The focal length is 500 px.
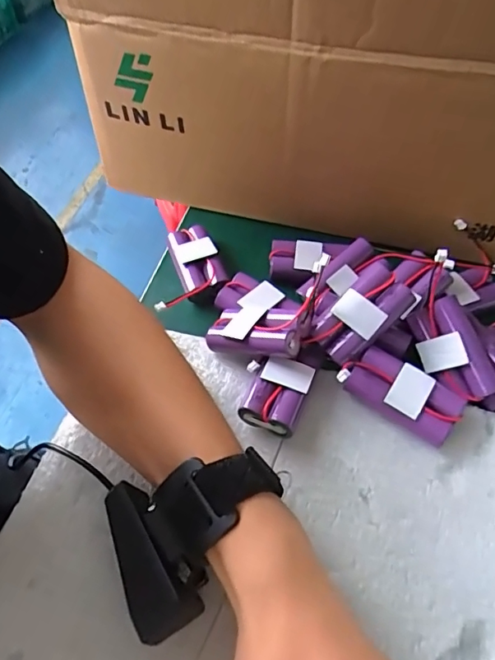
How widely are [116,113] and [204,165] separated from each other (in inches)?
3.12

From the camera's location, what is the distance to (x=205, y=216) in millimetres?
439

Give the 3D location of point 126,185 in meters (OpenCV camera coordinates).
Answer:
(-0.109, -0.130, 0.436)

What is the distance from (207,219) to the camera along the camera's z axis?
1.429 ft

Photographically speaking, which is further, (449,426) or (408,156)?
(408,156)

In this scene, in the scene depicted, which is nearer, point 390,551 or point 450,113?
point 390,551

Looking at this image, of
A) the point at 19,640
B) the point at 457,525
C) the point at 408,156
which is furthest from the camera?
the point at 408,156

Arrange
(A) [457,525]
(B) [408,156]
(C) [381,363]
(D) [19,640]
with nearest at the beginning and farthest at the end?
(D) [19,640] → (A) [457,525] → (C) [381,363] → (B) [408,156]

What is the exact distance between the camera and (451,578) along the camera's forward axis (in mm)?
270

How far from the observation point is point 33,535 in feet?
0.906

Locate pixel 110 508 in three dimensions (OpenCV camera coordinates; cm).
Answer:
(-7.2, 9.3, 26.2)

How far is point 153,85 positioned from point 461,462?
0.321m

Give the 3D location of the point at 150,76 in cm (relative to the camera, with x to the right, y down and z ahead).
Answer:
(-6.8, -17.9, 33.9)

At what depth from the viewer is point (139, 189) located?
43.6cm

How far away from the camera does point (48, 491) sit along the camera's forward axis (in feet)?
0.953

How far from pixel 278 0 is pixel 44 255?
0.642ft

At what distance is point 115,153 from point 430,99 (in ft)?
0.825

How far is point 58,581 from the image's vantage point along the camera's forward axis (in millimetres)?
263

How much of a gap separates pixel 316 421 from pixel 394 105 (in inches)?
8.07

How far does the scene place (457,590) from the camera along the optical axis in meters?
0.267

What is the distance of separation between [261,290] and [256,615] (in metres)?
0.221

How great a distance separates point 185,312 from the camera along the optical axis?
37.8 cm

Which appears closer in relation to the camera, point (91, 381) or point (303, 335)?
point (91, 381)
